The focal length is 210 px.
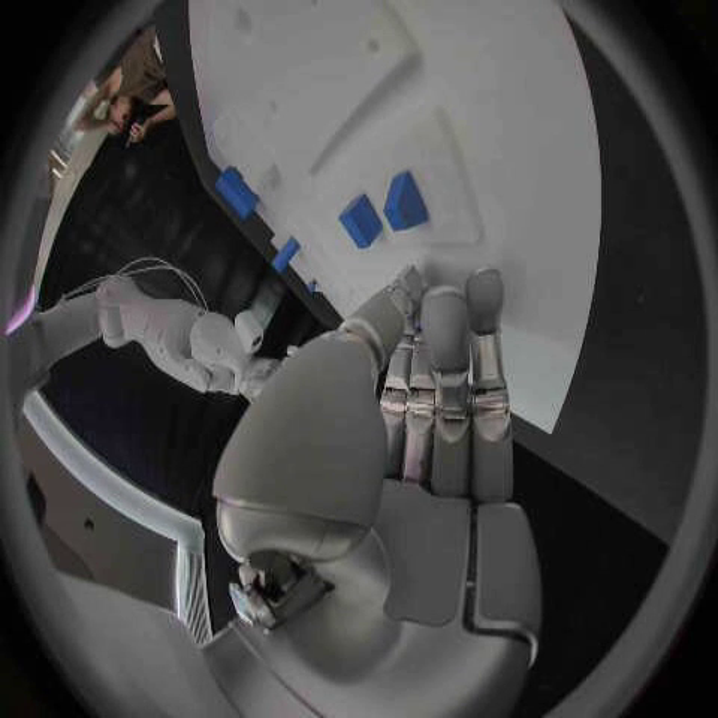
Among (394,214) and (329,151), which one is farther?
(329,151)

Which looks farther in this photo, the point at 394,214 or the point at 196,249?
the point at 196,249

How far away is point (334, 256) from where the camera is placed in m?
0.20

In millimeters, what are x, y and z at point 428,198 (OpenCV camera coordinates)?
(29, -57, 75)

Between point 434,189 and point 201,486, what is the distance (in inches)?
77.83

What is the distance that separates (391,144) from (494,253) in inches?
2.43

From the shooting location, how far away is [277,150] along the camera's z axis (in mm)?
117

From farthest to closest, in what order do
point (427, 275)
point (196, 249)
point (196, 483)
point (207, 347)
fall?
point (196, 483) > point (196, 249) > point (207, 347) > point (427, 275)

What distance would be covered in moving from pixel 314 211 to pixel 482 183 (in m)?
0.14

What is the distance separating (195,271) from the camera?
534mm

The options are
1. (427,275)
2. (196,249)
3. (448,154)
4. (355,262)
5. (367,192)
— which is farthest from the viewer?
(196,249)

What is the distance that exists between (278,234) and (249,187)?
0.223 feet

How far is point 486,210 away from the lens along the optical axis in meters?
0.07

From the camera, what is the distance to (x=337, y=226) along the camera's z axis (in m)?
0.15

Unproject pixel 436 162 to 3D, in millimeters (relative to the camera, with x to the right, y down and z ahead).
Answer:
(29, -61, 61)

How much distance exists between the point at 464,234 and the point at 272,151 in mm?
155

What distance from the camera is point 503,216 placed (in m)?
0.06

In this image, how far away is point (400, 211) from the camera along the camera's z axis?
0.07 m

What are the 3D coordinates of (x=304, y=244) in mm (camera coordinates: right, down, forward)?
(-63, -101, 202)

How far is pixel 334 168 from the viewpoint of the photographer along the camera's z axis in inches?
4.05

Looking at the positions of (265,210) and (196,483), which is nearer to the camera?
(265,210)

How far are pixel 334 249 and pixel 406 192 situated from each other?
128mm

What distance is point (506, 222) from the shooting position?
2.53 inches
